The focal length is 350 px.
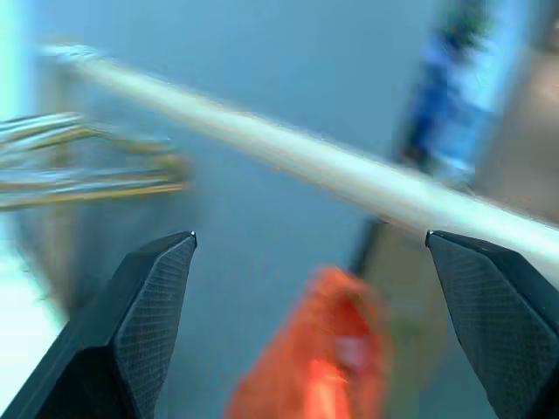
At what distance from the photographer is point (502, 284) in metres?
0.070

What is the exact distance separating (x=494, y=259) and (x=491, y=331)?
15mm

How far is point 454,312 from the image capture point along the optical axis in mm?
91

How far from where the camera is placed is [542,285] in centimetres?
6.7

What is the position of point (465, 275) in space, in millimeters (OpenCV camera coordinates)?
(47, 17, 85)

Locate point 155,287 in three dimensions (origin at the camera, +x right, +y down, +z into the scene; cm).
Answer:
(-2.5, 1.7, 7.2)

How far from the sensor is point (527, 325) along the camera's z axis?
63 millimetres

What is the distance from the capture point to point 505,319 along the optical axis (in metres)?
0.069

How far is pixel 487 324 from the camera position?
7.5 centimetres

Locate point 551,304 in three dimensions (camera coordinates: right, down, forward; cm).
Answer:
(5.1, 1.7, 6.2)

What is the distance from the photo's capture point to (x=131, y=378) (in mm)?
61

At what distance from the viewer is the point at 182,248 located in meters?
0.094

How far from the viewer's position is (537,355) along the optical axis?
60 millimetres

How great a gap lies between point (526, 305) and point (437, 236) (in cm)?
4.0

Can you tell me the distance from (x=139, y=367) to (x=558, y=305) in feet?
0.256

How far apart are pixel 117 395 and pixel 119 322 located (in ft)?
0.043

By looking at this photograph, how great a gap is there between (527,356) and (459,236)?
0.037 metres
